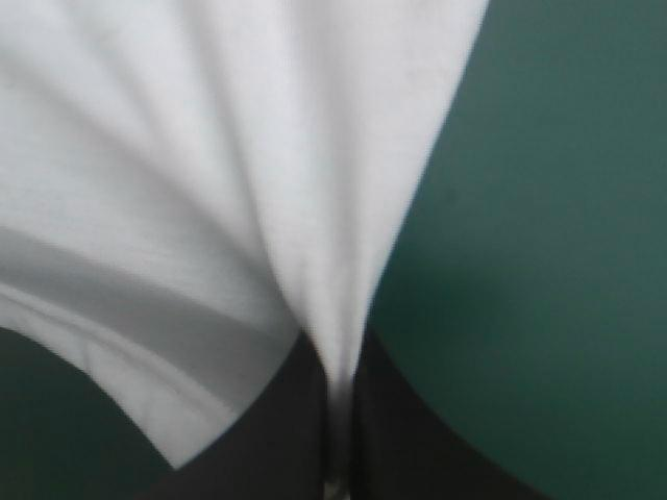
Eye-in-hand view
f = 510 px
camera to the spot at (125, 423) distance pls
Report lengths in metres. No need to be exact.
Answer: 0.17
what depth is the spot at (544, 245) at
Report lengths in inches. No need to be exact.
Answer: 6
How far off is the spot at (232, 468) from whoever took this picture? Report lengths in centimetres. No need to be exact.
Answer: 7
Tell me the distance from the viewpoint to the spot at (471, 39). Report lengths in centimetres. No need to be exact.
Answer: 15
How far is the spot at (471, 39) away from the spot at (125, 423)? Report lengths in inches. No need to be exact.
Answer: 6
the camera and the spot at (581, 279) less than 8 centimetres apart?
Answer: No
